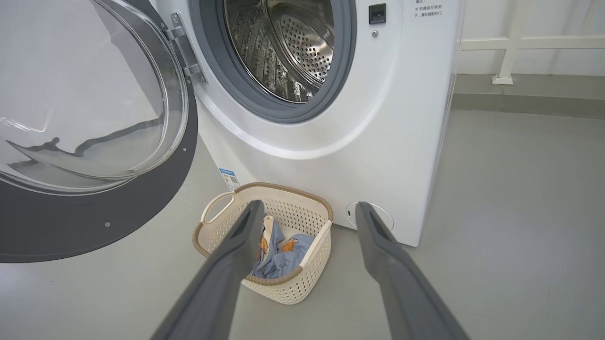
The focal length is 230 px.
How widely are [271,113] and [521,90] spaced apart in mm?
1004

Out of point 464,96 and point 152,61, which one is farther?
point 464,96

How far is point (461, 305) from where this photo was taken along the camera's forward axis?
41.7 centimetres

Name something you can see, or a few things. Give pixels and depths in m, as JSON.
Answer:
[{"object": "metal hinge", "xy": [186, 46], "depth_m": 0.481}]

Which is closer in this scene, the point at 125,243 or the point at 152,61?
the point at 152,61

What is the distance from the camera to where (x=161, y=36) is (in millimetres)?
445

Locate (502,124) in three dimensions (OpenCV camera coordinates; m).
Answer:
(0.738, -0.157, 0.843)

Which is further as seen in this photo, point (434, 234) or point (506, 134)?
point (506, 134)

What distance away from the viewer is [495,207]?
0.568m

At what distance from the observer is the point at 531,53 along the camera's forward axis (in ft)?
2.977

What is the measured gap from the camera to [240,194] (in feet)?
1.996

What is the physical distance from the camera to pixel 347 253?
547mm

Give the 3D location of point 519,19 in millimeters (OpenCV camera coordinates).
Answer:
(769, -525, 788)

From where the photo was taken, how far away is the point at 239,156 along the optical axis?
62.4 cm

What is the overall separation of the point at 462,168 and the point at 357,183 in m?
0.440

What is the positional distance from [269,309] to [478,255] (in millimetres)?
449

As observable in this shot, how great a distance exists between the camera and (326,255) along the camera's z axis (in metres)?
0.480

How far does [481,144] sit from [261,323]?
844mm
